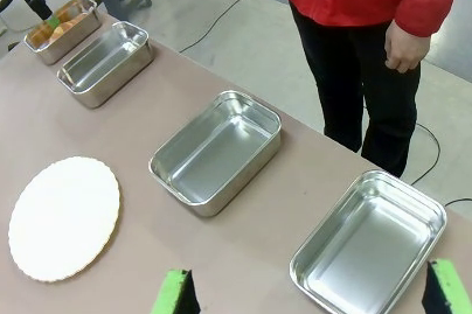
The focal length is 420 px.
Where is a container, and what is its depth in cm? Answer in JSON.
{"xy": [213, 157], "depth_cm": 64.9}
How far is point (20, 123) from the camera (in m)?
0.765
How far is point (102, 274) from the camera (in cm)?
55.5
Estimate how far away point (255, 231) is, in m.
0.570
